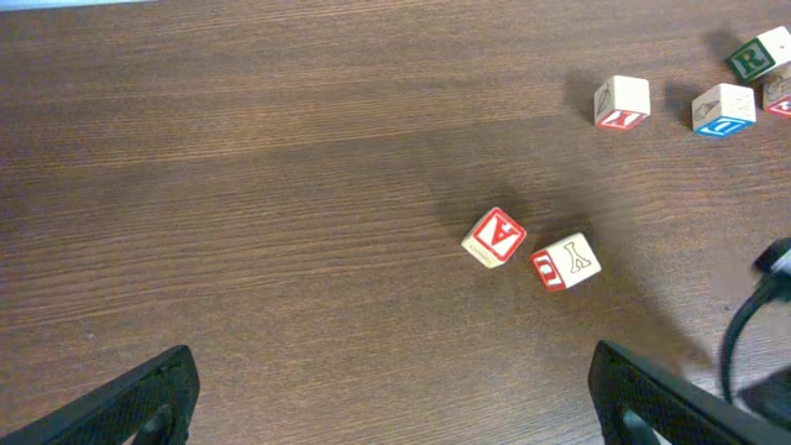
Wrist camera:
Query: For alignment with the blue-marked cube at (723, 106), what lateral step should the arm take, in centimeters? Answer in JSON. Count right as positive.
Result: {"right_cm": 26.8}
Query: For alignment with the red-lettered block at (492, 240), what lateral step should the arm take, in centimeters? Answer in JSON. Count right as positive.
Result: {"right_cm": 6.7}
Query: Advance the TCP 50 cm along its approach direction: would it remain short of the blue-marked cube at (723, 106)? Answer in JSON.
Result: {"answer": false}
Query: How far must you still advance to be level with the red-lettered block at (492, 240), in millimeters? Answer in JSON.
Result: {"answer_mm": 175}
